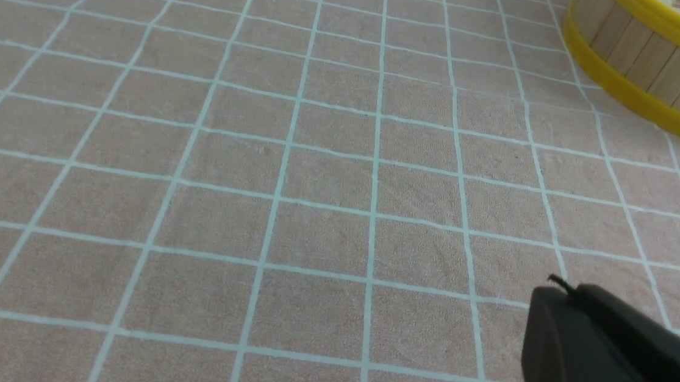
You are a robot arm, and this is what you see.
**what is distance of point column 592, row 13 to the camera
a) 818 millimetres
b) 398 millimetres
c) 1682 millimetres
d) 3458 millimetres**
b

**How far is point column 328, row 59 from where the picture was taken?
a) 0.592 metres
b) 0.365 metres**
b

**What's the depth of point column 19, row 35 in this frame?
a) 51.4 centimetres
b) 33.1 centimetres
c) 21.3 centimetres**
b

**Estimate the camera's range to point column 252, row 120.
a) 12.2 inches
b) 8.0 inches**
a

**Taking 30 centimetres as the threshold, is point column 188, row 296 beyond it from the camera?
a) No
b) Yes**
a

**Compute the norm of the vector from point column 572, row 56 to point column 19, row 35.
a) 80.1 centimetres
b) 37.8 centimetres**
b

